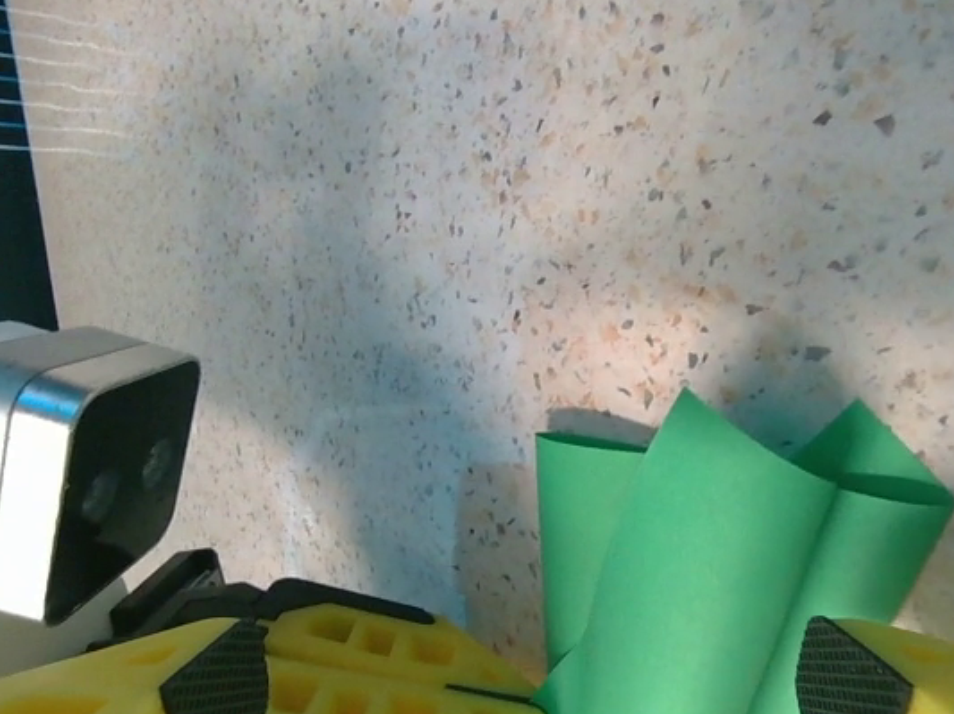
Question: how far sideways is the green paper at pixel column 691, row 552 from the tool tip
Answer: right by 0.9 in

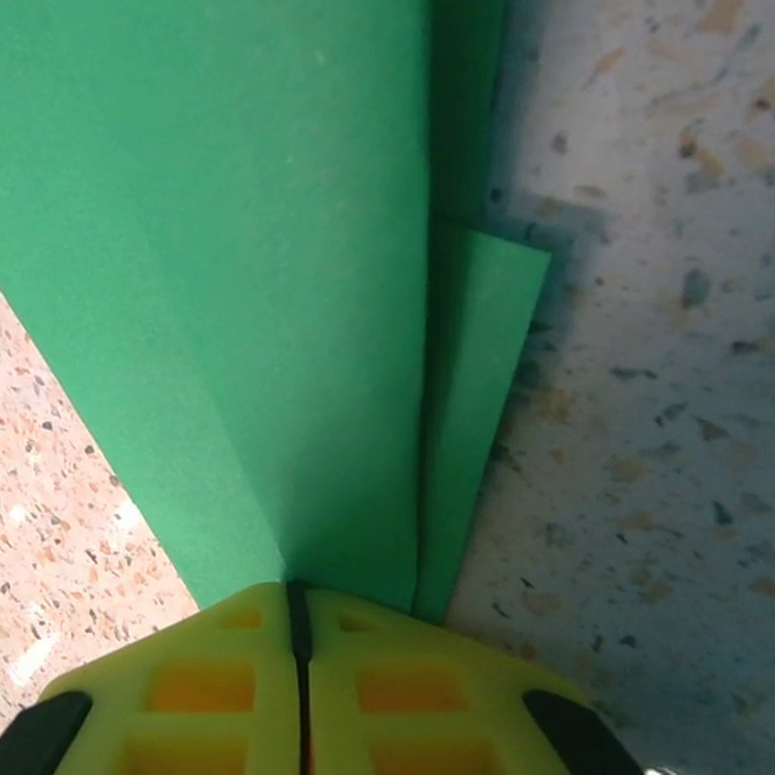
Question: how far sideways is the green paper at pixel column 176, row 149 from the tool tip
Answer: left by 0.6 in

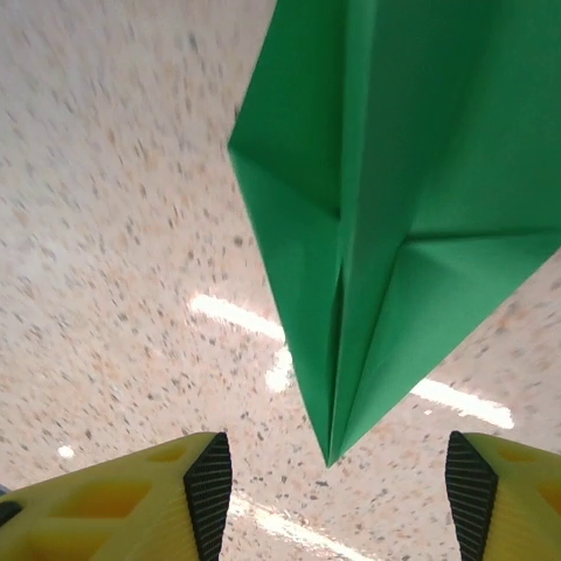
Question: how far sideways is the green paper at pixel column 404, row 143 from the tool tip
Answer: right by 0.8 in

